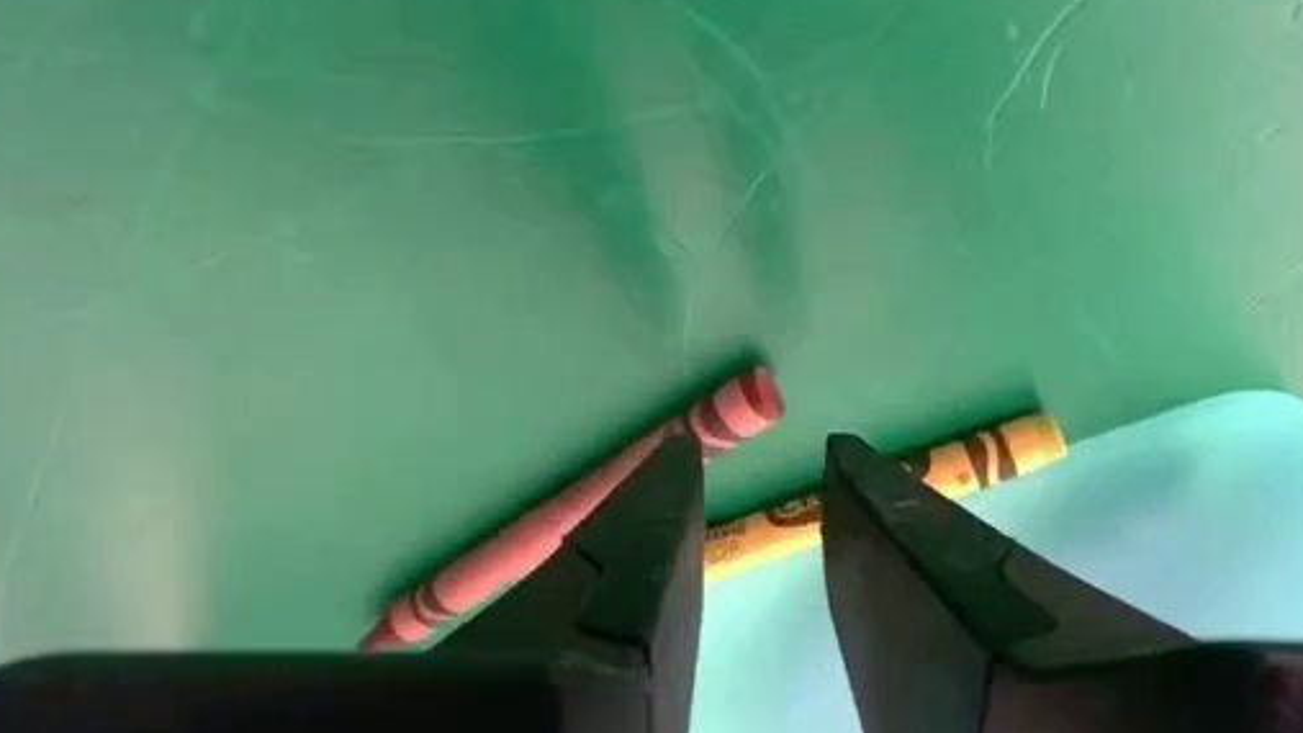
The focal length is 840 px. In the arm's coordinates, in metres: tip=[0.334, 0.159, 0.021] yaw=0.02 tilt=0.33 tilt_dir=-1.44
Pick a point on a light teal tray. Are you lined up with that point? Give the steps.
Light teal tray: at (1219, 523)
Where the gripper would land: (767, 395)
Gap right in the picture ≈ 0.088 m
Gap up in the picture ≈ -0.043 m
Picture right, in the arm's axes = (cos(yaw), sin(yaw)) = (cos(0.02), sin(0.02)) = (1.000, 0.020)
Picture up, in the arm's axes = (-sin(yaw), cos(yaw)) = (-0.020, 1.000)
Move = gap right * picture right + gap up * picture up = 0.088 * (1.000, 0.020) + (-0.043) * (-0.020, 1.000) = (0.089, -0.041) m
Target = tip + move = (0.334, 0.159) + (0.089, -0.041) = (0.423, 0.118) m
Distance to move = sqrt(0.089^2 + (-0.041)^2) = 0.098 m
Lined up (within 0.02 m)? 0.098 >= 0.02, so no
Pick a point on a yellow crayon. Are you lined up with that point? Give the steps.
Yellow crayon: at (975, 453)
Where the gripper would land: (767, 395)
Gap right in the picture ≈ 0.035 m
Gap up in the picture ≈ -0.017 m
Picture right, in the arm's axes = (cos(yaw), sin(yaw)) = (cos(0.02), sin(0.02)) = (1.000, 0.020)
Picture up, in the arm's axes = (-sin(yaw), cos(yaw)) = (-0.020, 1.000)
Move = gap right * picture right + gap up * picture up = 0.035 * (1.000, 0.020) + (-0.017) * (-0.020, 1.000) = (0.035, -0.016) m
Target = tip + move = (0.334, 0.159) + (0.035, -0.016) = (0.369, 0.143) m
Distance to move = sqrt(0.035^2 + (-0.016)^2) = 0.038 m
Lined up (within 0.02 m)? 0.038 >= 0.02, so no
